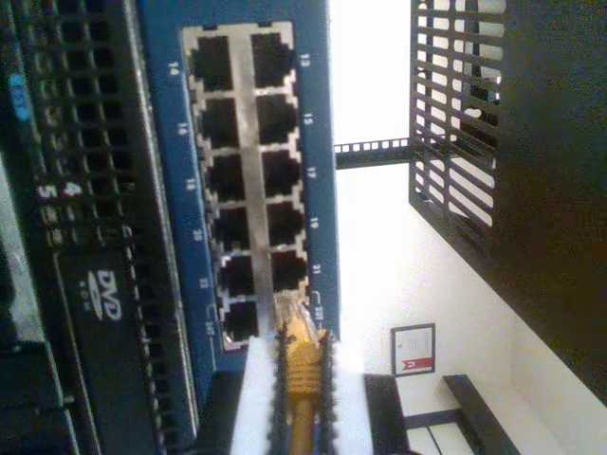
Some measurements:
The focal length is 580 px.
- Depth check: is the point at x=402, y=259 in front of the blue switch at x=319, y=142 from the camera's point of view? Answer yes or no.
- No.
